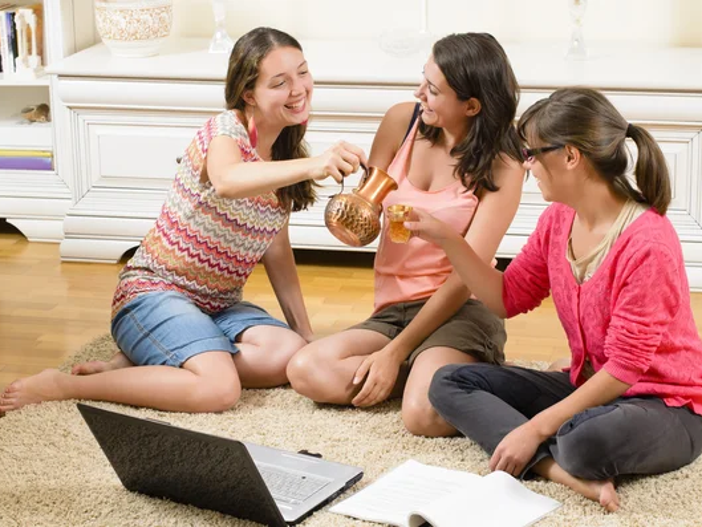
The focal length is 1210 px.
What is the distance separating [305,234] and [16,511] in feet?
5.36

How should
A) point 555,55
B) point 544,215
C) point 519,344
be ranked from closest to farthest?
point 544,215
point 519,344
point 555,55

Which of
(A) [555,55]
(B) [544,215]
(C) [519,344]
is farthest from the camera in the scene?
(A) [555,55]

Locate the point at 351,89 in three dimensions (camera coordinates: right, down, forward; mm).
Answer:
(0, -487, 3385)

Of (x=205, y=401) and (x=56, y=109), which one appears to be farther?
(x=56, y=109)

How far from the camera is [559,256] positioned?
2209mm

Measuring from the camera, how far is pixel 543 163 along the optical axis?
2.11 metres

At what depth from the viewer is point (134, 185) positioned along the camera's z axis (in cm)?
363

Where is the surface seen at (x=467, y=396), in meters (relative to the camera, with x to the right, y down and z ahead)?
(0.22, 0.25, 2.24)

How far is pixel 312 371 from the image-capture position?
2.46 meters

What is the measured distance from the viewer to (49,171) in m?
3.78

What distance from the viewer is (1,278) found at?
11.3 feet

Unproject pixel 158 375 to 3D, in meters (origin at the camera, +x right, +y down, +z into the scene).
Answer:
(-0.39, 0.23, 2.47)

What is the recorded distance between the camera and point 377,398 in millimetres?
2455

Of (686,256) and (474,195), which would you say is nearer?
(474,195)

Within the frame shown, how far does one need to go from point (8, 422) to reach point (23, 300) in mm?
899

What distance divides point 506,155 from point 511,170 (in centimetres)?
3

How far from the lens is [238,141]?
2.43 meters

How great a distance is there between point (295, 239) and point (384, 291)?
99cm

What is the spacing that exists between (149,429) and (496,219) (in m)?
0.85

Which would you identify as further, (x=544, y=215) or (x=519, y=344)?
(x=519, y=344)

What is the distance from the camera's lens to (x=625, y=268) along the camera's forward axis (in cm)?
207

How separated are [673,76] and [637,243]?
1369 millimetres
